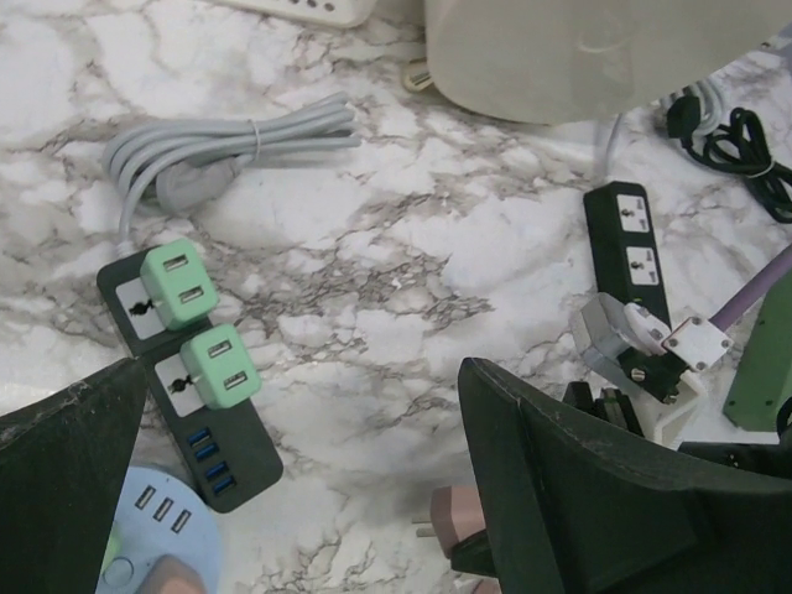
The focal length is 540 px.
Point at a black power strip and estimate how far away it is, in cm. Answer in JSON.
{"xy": [629, 277], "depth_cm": 46.7}
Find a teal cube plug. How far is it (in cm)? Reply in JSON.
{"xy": [218, 361], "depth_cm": 27.1}
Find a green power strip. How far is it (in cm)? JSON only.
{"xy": [771, 376], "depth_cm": 51.4}
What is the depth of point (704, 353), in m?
0.229
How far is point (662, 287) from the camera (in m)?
0.482
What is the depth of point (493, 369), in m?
0.132
